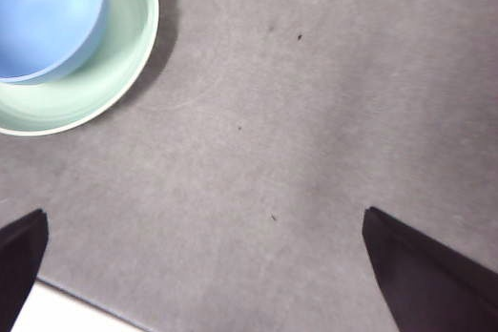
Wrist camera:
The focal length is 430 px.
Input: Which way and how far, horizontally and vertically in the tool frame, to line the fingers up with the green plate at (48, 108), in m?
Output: 0.134 m left / 0.052 m down
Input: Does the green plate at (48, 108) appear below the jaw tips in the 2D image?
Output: no
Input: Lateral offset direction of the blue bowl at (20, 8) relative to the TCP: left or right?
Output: left
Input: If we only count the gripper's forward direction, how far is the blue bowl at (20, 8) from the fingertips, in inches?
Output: 11.3 in
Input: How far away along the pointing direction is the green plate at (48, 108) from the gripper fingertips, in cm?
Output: 24.1 cm
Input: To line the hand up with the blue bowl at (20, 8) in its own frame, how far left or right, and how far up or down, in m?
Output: 0.163 m left / 0.025 m up
